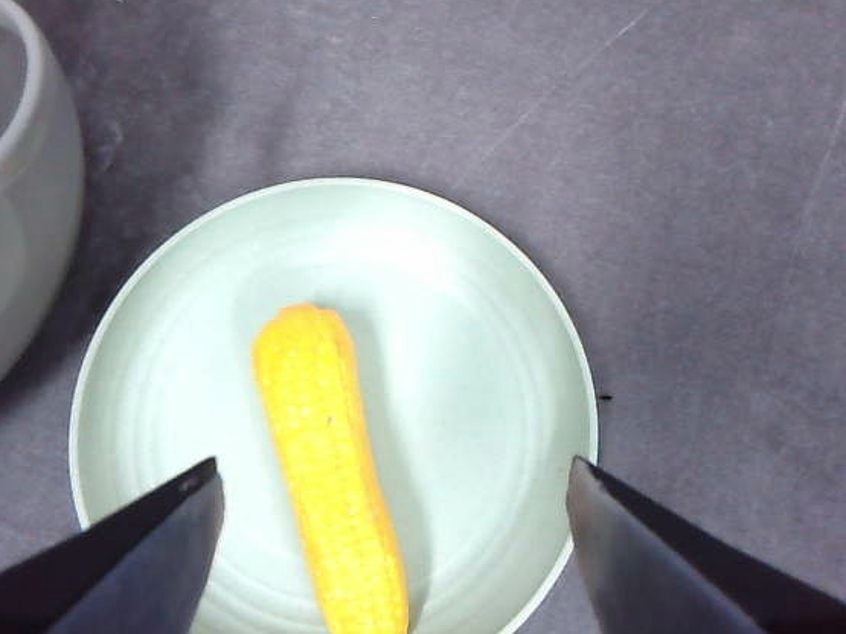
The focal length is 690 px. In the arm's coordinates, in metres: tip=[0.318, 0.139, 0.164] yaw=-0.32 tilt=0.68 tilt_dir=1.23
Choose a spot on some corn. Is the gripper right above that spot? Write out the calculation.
Corn: pixel (331, 483)
Where the gripper would land: (386, 516)
Error right in the image: about -0.021 m
Error up in the image: about 0.011 m
Image right, in the arm's axes = (cos(yaw), sin(yaw)) = (cos(-0.32), sin(-0.32)) = (0.949, -0.315)
Image up, in the arm's axes = (-sin(yaw), cos(yaw)) = (0.315, 0.949)
Move = error right * image right + error up * image up = -0.021 * (0.949, -0.315) + 0.011 * (0.315, 0.949) = (-0.016, 0.017) m
New position = tip + move = (0.318, 0.139) + (-0.016, 0.017) = (0.302, 0.156) m
Distance to move = sqrt((-0.016)^2 + 0.017^2) = 0.023 m
Lined up (within 0.02 m)? 0.023 >= 0.02, so no
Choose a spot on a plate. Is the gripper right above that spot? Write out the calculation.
Plate: pixel (491, 361)
Where the gripper would land: (386, 516)
Error right in the image: about 0.044 m
Error up in the image: about 0.065 m
Image right, in the arm's axes = (cos(yaw), sin(yaw)) = (cos(-0.32), sin(-0.32)) = (0.949, -0.315)
Image up, in the arm's axes = (-sin(yaw), cos(yaw)) = (0.315, 0.949)
Move = error right * image right + error up * image up = 0.044 * (0.949, -0.315) + 0.065 * (0.315, 0.949) = (0.062, 0.048) m
New position = tip + move = (0.318, 0.139) + (0.062, 0.048) = (0.380, 0.187) m
Distance to move = sqrt(0.062^2 + 0.048^2) = 0.078 m
Lined up (within 0.02 m)? 0.078 >= 0.02, so no
